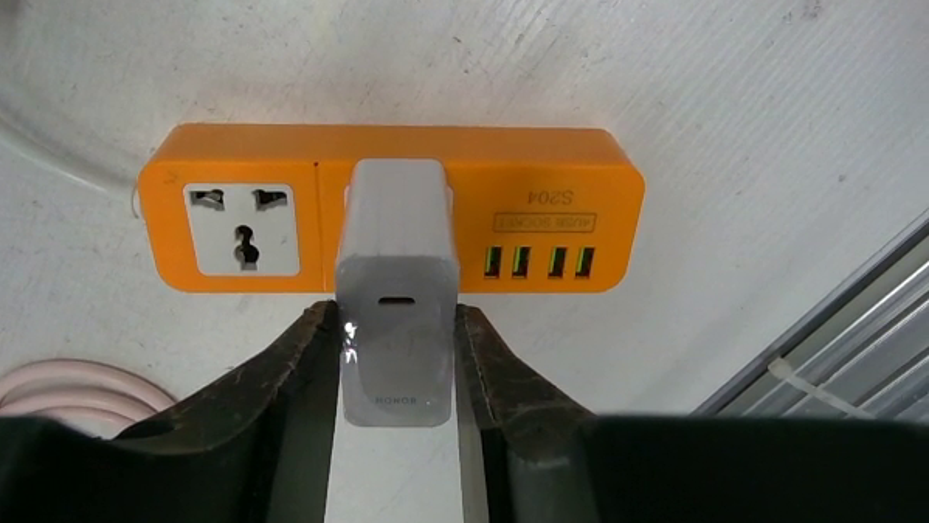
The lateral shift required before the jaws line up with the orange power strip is 5.1 cm to the left.
